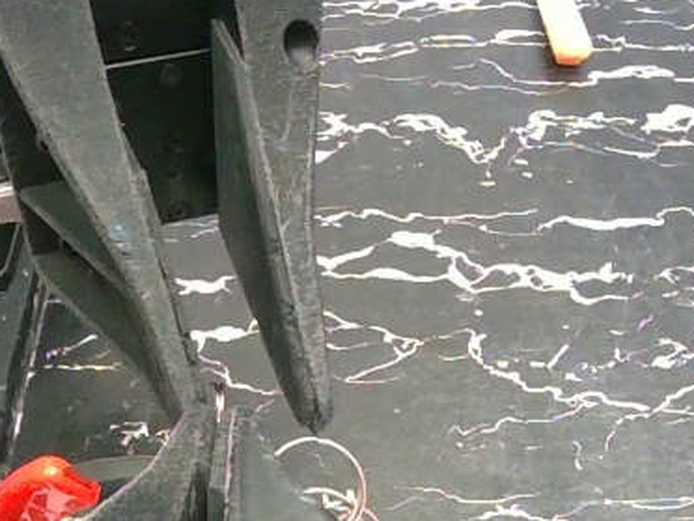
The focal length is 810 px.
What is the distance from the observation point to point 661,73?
1.776 feet

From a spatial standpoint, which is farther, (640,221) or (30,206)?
(640,221)

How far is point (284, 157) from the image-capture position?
0.166m

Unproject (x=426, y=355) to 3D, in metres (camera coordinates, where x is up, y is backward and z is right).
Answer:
(-0.043, -0.366, 0.034)

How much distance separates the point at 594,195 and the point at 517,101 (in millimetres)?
95

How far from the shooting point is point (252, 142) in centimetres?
16.4

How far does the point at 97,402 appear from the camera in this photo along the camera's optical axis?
13.42 inches

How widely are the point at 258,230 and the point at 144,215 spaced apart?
0.024 metres

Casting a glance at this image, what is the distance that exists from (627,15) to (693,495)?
386 mm

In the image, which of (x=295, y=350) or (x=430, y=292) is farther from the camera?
(x=430, y=292)

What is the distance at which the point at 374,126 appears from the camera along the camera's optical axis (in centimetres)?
49.7

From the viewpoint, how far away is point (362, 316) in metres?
0.383

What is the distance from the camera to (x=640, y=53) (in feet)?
1.835

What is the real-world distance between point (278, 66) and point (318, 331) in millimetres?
54

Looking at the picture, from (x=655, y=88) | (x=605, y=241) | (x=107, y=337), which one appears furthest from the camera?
(x=655, y=88)

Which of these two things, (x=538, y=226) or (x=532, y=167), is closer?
(x=538, y=226)

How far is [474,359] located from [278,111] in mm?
224

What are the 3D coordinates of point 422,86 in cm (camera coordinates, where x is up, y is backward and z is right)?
(10.8, -52.9, 4.6)

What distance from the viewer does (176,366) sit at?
0.156m

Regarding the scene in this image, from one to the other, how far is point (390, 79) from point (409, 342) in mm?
225

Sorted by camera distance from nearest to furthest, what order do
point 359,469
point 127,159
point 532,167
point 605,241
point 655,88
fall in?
point 127,159, point 359,469, point 605,241, point 532,167, point 655,88

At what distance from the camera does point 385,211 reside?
0.438m

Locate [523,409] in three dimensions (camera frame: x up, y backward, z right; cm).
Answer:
(-6.3, -34.5, 7.3)
